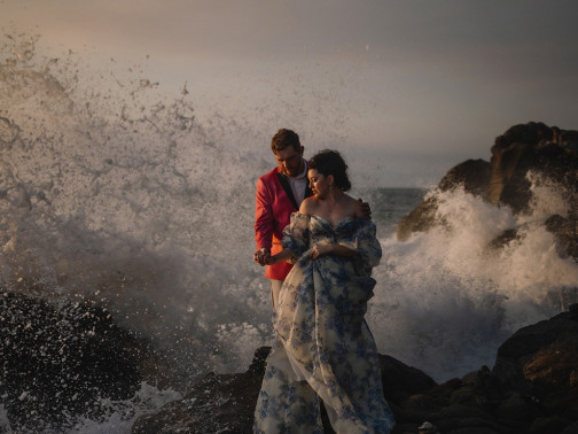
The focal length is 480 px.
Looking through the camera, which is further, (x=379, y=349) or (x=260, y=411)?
(x=379, y=349)

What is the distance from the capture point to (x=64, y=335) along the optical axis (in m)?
6.10

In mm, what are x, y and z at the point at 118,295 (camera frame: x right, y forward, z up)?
(-2491, 7052, -1153)

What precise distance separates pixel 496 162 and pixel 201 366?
13118 mm

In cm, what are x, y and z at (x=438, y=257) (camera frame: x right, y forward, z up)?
(363, 1163, -99)

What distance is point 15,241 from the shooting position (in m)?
7.11

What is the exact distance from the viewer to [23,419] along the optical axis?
481cm

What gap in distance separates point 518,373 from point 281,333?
2767 mm

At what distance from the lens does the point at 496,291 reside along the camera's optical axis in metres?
8.77

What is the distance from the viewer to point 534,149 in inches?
598

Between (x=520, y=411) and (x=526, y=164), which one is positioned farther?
(x=526, y=164)

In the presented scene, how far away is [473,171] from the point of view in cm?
1705

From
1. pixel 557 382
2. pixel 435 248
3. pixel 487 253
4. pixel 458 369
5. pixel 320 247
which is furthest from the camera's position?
pixel 435 248

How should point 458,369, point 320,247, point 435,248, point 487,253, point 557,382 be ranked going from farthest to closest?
point 435,248, point 487,253, point 458,369, point 557,382, point 320,247

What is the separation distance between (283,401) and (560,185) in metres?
12.8

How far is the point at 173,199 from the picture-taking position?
8606 mm

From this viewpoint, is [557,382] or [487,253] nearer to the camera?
[557,382]

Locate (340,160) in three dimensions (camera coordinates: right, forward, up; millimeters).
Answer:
(409, 3848, 452)

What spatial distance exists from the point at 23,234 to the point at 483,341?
24.6 ft

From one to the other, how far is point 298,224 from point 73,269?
15.6 feet

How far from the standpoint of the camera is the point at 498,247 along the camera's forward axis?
11.2 m

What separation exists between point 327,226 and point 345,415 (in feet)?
4.77

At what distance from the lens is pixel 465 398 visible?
452 cm
